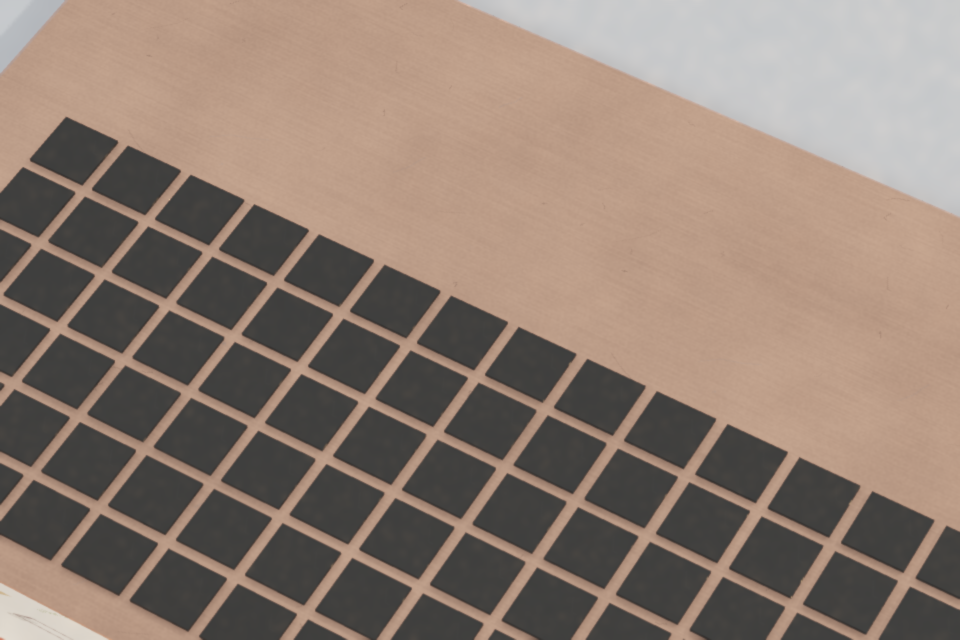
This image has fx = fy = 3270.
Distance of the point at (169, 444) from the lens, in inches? The point at (169, 444) sits about 30.3 inches away.
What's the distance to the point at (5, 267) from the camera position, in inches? Depth: 31.6 inches.
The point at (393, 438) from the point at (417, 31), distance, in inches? Roughly 5.1 inches.
